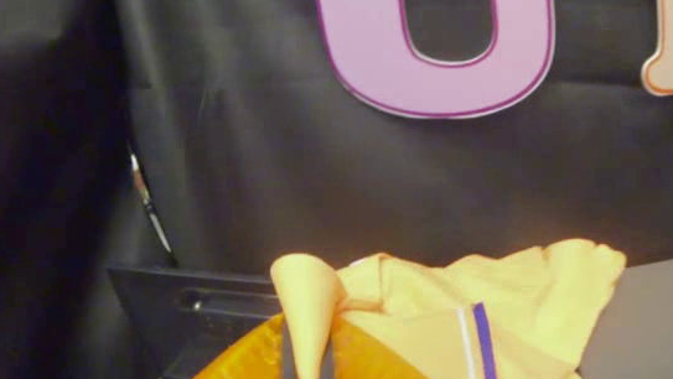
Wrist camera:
Measured from the camera, the machine near <186, 312> is 343 millimeters away.
Measured from the camera, the point at <47, 41> is 316 millimeters away.
Measured from the camera, the point at <298, 103> is 506 millimeters away.
Measured from the camera, the point at <182, 292> is 332 millimeters away.
Measured from the camera, the point at <334, 91> is 490 millimeters away.
Measured from the camera, the point at <58, 304> is 390 millimeters away.
The camera is separated from the point at <42, 274> by 368 millimeters.
From the viewpoint of this photo, the point at <615, 5> is 334 millimeters away.
